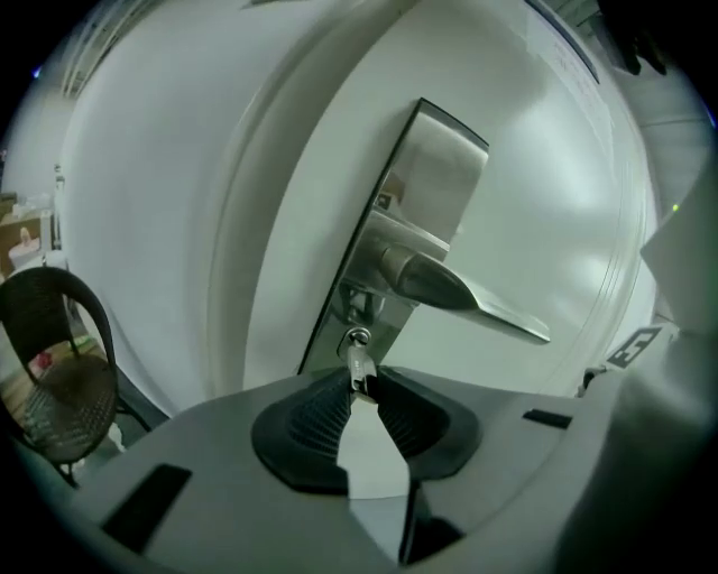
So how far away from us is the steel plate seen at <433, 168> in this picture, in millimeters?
About 98 millimeters.
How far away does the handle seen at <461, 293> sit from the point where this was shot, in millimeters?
About 67 millimeters.
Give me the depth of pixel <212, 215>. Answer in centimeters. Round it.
About 16 centimeters.
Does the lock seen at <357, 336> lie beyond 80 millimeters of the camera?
Yep.
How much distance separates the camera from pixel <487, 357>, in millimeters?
About 174 millimeters.
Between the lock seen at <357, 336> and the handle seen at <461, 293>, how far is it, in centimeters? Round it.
About 9 centimeters.
